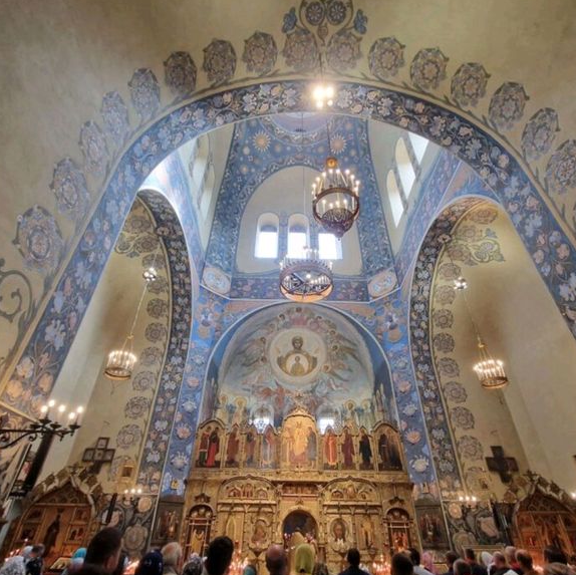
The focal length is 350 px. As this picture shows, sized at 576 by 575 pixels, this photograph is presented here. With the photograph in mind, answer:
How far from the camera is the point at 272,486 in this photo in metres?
10.7

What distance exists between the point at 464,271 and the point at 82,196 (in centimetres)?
1085

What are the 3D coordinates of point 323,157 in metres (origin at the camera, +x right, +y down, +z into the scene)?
(1.66, -6.05, 16.09)

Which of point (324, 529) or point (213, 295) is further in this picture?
point (213, 295)

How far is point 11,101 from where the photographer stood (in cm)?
372

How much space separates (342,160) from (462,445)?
1204 cm

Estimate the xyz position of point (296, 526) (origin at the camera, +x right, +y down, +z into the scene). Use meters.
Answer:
(0.26, 7.17, 10.58)

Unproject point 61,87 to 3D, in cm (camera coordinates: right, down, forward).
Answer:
(-276, -244, 430)

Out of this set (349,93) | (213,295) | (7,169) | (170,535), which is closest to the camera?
(7,169)

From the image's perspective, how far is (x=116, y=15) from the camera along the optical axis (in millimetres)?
4922

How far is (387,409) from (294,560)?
948cm

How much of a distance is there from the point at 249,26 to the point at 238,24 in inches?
7.4

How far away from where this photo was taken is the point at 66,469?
979 cm

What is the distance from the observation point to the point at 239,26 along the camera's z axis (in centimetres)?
587

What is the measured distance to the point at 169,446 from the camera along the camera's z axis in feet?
33.5

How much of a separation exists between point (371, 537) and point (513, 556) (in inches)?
254

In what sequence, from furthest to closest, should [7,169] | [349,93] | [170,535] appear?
[170,535] > [349,93] > [7,169]

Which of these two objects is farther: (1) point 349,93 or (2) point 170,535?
(2) point 170,535

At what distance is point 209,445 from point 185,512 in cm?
187

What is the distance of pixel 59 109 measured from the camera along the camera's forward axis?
4300mm

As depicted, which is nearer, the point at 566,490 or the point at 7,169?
the point at 7,169

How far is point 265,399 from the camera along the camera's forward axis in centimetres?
1344

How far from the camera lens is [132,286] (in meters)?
11.6
